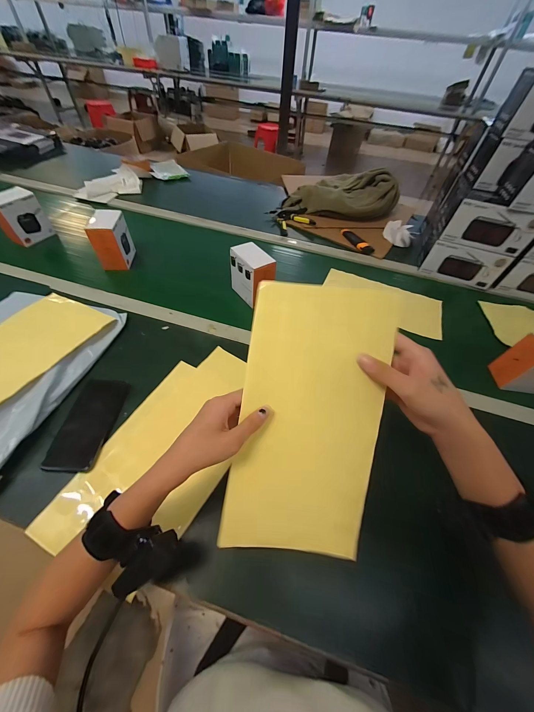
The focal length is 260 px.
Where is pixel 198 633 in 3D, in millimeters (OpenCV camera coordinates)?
(-109, 443, 409)

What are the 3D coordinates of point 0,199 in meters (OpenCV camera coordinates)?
(-0.694, -0.407, 0.668)

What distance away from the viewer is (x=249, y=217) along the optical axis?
1109 millimetres

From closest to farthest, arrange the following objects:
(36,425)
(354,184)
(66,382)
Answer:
(36,425), (66,382), (354,184)

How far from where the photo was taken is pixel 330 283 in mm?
745

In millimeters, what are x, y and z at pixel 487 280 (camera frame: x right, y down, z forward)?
(632, -218, 735)

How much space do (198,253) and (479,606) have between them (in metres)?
0.89

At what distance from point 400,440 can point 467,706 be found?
27.5cm

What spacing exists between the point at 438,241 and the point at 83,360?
3.001 feet

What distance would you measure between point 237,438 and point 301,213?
901 millimetres

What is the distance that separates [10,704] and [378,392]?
0.39 meters

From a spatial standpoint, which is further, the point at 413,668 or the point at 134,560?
the point at 413,668

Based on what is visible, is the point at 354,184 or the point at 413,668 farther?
the point at 354,184

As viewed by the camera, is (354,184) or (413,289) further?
(354,184)

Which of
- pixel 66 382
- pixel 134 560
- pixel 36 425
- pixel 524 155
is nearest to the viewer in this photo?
pixel 134 560

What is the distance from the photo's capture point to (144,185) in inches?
40.02

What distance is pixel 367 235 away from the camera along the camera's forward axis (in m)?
0.89

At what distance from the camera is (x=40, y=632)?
0.24 metres

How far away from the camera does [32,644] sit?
0.756 feet

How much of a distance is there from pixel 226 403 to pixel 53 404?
34.6cm

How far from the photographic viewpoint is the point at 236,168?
177.6 centimetres

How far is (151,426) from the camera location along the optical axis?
0.44 meters

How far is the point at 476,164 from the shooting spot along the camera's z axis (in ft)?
2.22
